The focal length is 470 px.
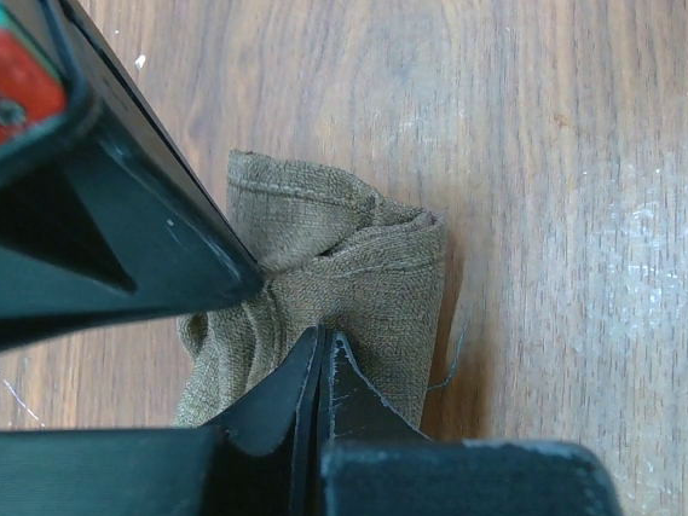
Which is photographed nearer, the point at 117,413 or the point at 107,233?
the point at 107,233

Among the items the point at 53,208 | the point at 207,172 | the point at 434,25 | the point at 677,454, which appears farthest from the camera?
the point at 207,172

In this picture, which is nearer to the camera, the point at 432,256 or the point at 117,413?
the point at 432,256

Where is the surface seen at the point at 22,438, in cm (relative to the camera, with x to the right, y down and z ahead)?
(-2.3, 1.3, 3.4)

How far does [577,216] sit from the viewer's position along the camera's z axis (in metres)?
0.14

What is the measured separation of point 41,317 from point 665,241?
0.15 metres

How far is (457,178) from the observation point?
152mm

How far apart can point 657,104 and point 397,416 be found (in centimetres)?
12.0

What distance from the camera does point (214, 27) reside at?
0.625ft

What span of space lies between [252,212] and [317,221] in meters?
0.02

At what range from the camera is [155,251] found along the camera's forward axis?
94mm

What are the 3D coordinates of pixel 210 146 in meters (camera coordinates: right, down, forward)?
(-0.052, -0.044, 0.186)

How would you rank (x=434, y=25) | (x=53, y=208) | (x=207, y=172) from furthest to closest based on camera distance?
(x=207, y=172)
(x=434, y=25)
(x=53, y=208)

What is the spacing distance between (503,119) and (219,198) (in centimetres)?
10.6

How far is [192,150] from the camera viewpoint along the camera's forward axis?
0.617 ft

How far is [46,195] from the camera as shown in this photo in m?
0.07

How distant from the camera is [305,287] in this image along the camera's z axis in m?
0.14

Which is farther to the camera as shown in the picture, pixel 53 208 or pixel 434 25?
pixel 434 25

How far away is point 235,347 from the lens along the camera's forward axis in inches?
5.89

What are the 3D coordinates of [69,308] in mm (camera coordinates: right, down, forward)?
(-54, 10, 93)

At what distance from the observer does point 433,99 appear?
157 mm

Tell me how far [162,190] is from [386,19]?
0.387 ft

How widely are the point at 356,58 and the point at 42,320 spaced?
0.13 meters
